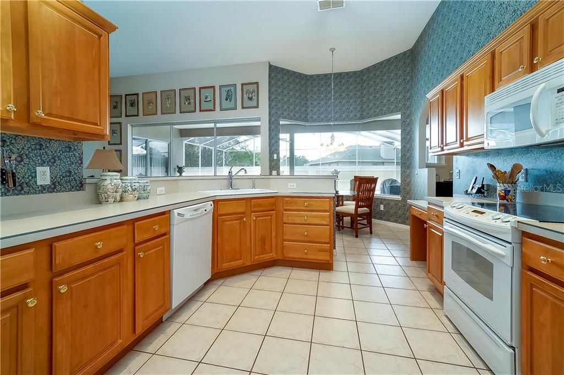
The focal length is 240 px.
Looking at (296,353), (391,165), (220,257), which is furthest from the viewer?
(391,165)

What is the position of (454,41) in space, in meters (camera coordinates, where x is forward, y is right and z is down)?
(2.95, 2.10, -1.78)

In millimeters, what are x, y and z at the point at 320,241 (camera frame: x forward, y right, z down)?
(2842, 456, 637)

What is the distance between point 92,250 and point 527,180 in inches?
117

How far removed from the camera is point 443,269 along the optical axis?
2023 mm

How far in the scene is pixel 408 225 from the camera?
4.89 metres

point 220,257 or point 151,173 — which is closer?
point 220,257

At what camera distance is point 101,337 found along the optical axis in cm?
126

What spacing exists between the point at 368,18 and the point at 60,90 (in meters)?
3.75

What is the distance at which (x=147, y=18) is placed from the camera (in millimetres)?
3322

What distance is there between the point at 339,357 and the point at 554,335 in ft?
3.33

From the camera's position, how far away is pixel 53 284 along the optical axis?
1040mm

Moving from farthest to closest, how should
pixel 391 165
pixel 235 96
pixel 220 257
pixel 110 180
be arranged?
pixel 391 165 > pixel 235 96 > pixel 220 257 > pixel 110 180

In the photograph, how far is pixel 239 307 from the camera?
2051mm

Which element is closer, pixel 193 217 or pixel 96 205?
pixel 96 205

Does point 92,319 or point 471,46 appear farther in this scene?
point 471,46

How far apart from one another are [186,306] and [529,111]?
2814 mm

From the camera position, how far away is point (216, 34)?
12.1ft

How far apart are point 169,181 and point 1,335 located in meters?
2.06

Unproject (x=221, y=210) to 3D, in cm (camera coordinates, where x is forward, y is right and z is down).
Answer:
(255, -63, 25)

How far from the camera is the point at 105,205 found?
1695mm

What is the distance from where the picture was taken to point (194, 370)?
1.39 metres

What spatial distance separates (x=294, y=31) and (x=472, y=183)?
3180 mm
